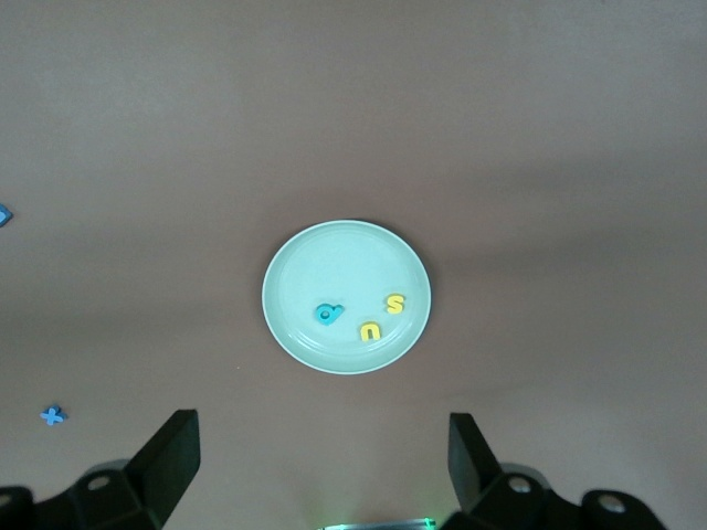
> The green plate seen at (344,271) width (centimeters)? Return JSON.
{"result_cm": 19.9}
